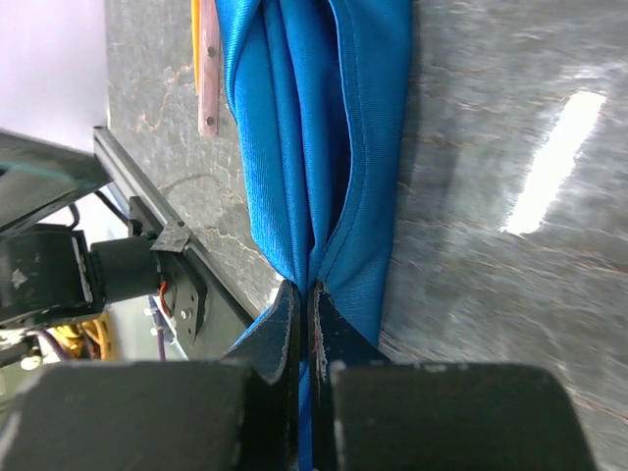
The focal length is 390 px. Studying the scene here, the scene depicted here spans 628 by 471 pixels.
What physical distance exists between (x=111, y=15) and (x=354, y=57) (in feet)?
1.47

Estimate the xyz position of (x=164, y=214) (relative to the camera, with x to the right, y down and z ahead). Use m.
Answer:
(-0.157, -0.023, 0.406)

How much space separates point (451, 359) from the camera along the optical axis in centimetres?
15.7

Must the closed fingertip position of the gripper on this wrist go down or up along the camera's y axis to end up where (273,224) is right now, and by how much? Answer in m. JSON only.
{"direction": "up", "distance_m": 0.025}

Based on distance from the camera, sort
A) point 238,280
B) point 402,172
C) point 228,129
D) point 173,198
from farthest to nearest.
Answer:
point 173,198 → point 238,280 → point 228,129 → point 402,172

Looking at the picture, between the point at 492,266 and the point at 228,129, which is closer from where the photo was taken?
the point at 492,266

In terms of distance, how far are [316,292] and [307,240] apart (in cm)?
1.8

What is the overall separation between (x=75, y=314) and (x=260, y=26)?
1.004 feet

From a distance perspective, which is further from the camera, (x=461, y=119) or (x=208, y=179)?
(x=208, y=179)

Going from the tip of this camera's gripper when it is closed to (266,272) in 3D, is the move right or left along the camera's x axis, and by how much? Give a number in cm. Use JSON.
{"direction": "left", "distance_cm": 2.9}

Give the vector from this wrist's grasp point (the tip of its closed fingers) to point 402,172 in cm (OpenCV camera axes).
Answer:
(4.0, -4.8, 1.3)

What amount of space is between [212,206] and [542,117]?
24.3cm

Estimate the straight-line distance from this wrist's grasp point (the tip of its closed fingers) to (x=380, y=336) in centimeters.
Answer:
5.8

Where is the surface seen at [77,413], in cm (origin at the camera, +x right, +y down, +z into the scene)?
(-2.0, 1.5, 3.2)

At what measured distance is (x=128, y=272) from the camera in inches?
14.32

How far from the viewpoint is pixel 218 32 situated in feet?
0.87

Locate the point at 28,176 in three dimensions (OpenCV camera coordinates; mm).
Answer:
(-116, -25, 155)

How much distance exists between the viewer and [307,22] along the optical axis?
0.406 feet

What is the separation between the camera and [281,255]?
13.0cm

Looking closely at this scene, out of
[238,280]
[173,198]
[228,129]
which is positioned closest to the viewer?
[228,129]

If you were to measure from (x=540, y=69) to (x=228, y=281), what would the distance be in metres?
0.25

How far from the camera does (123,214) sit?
0.52m

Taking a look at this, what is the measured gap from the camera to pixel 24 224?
0.16 metres

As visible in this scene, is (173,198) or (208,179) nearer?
(208,179)

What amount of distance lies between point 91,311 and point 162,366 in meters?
0.36

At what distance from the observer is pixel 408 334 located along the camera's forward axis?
0.17 m

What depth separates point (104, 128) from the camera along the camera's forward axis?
1.872 ft
